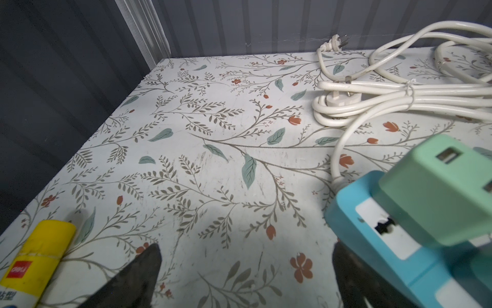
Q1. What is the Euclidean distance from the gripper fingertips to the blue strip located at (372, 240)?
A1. 3.1 in

